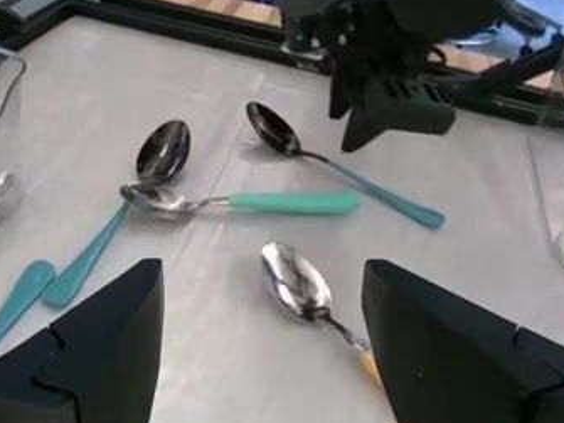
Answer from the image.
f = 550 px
Question: At what distance from the camera does the loose black spoon @ x=280, y=135 appear (millimeters)?
Answer: 498

Question: Does the spot at x=280, y=44 sit beyond the 300 mm mark from the camera?
Answer: Yes

Question: What is the direct line distance between the loose black spoon @ x=280, y=135 and the spot at x=319, y=135 (millimeters)?
Answer: 57

Question: Is the separation between the spot at x=172, y=122 and the camera under 910 mm?
Answer: Yes

Question: Find the distance between the spot at x=133, y=85 and the spot at x=381, y=174. Report lengths in millimeters.
Answer: 265

Question: What's the distance to the spot at x=319, y=135 from the camera position (millimeters)?
Answer: 541

Question: For this photo, is the spot at x=143, y=171 or the spot at x=381, y=174 closer to the camera?
Answer: spot at x=143, y=171

